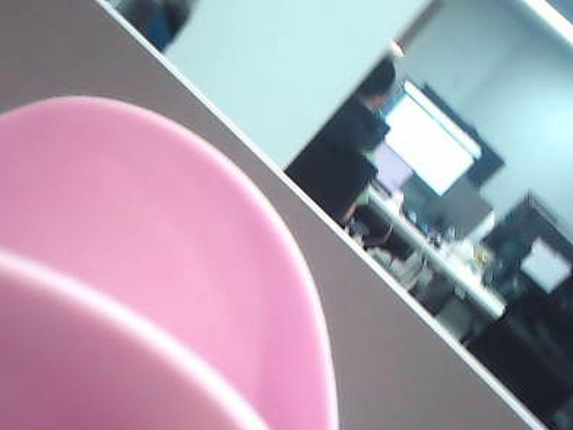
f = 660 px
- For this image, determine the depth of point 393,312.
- 512 mm
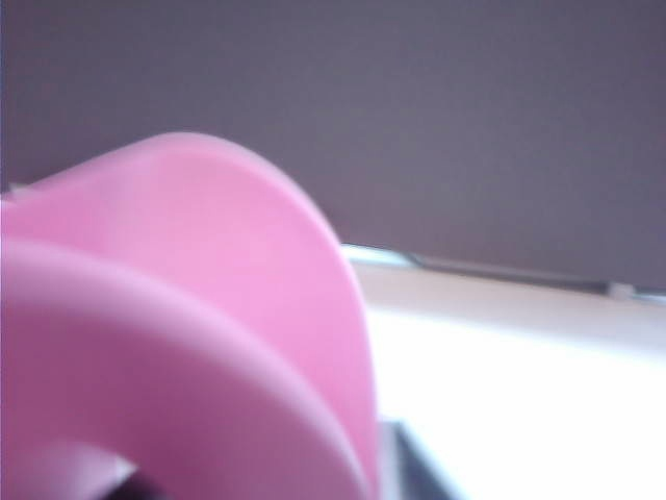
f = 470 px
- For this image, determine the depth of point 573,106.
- 451 mm
